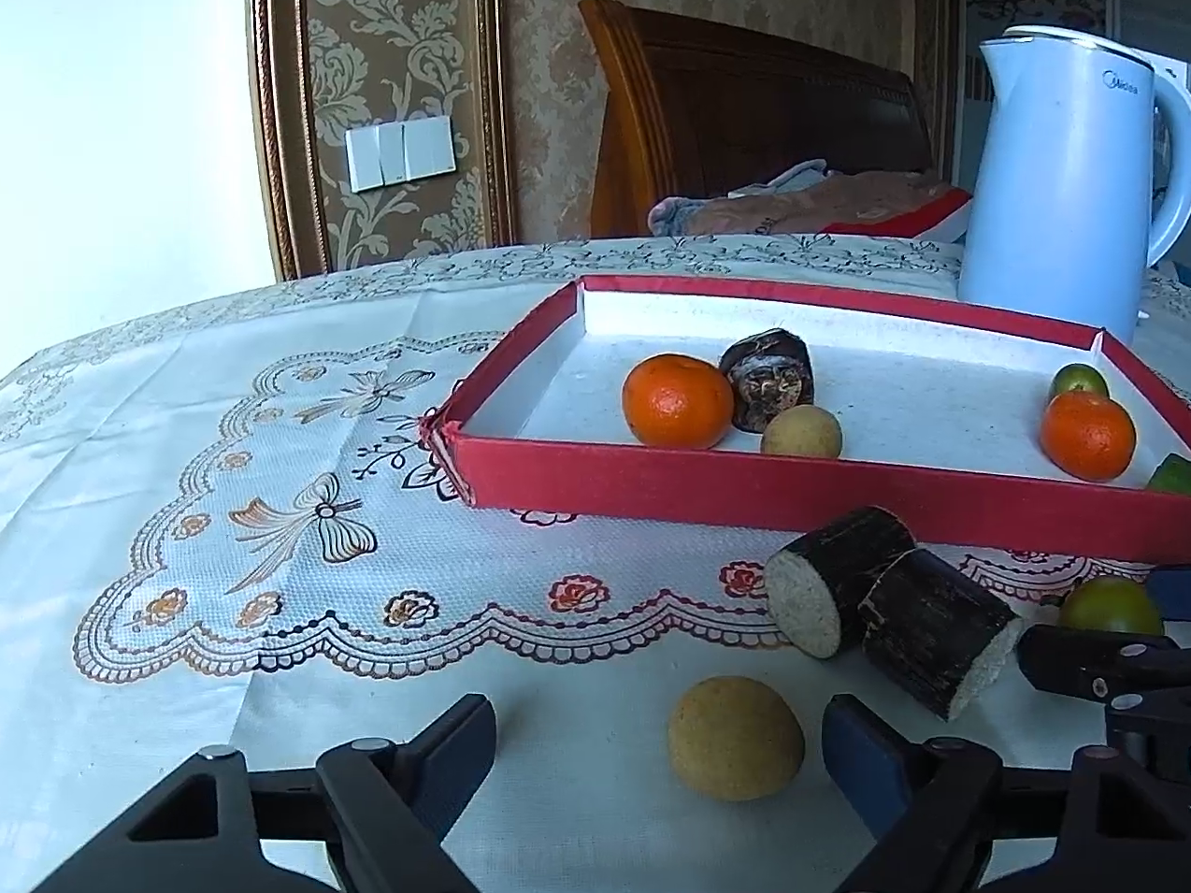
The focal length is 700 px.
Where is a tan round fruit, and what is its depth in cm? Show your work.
Pixel: (734, 739)
Endpoints: (667, 739), (806, 739)
Size in the image = 806 - 667 = 139 px
True size ≈ 3.1 cm
Distance = focal length · true size / size in the image = 700 · 3.1 / 139 = 15.6 cm
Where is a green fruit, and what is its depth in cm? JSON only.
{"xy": [1112, 605], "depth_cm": 16.6}
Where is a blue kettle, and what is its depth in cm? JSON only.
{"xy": [1072, 169], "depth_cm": 37.1}
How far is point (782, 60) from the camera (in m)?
1.437
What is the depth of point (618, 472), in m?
0.227
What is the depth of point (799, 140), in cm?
153.6
